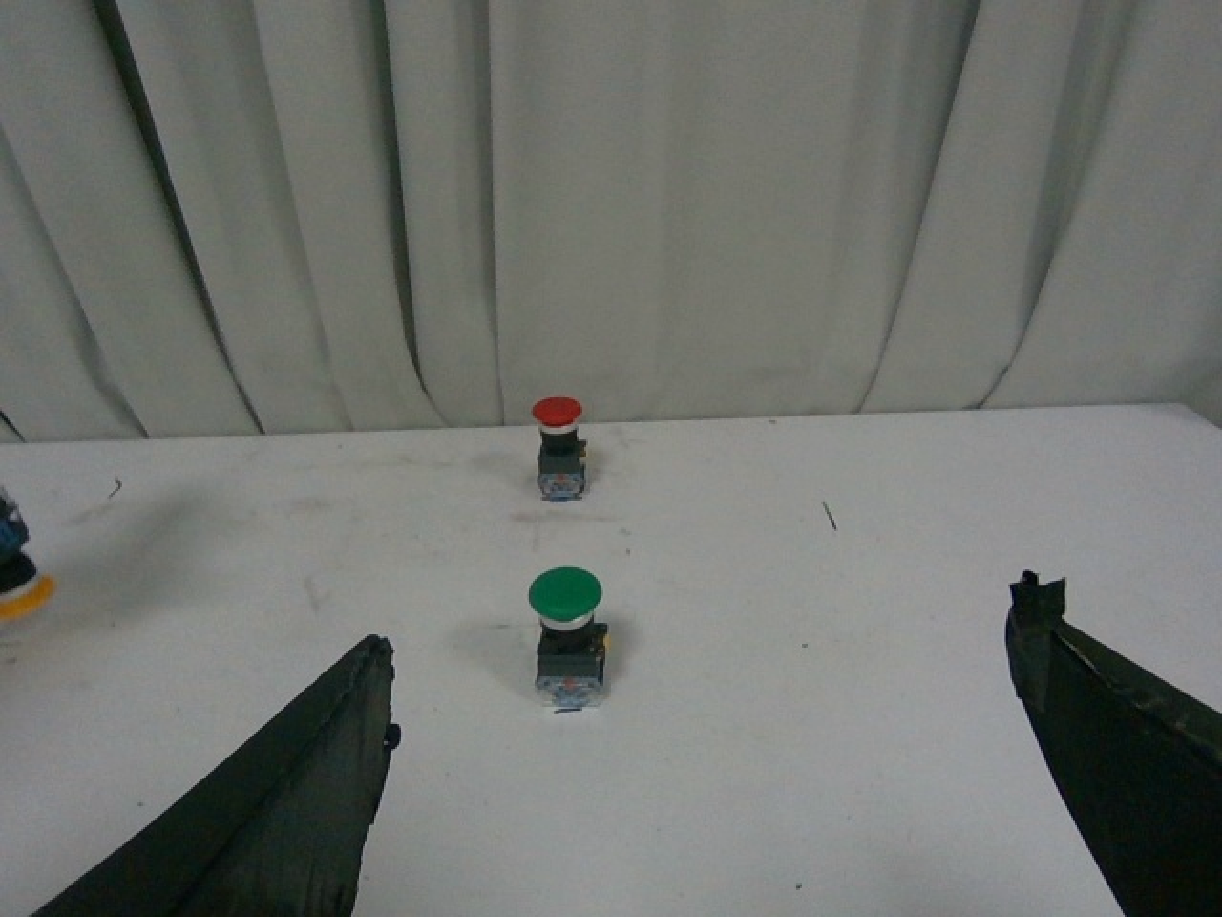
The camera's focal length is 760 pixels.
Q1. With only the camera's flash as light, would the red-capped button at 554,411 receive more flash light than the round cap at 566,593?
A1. no

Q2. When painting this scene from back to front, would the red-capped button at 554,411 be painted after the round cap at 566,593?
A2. no

